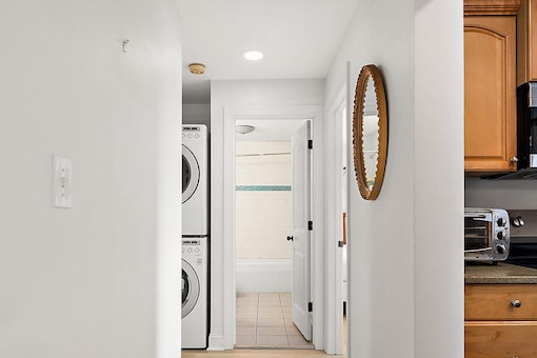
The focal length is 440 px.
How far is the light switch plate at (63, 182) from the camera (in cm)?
108.4
